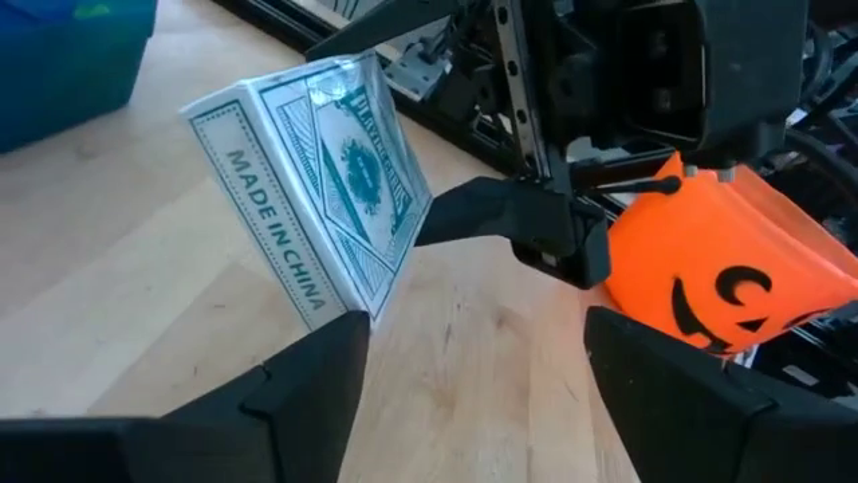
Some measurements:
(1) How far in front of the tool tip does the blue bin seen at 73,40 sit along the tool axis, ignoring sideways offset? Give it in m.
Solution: Around 0.122 m
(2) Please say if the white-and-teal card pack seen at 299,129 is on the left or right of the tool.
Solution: Left
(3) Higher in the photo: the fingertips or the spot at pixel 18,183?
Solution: The spot at pixel 18,183
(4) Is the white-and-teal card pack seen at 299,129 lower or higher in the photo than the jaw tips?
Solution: Higher
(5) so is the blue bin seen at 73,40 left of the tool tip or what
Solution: Yes
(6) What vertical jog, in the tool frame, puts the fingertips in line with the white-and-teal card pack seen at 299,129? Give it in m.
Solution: 0.046 m up
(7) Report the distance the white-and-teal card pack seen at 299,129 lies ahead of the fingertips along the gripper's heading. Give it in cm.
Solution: Around 0.9 cm
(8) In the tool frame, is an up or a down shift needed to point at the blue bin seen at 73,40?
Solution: Up
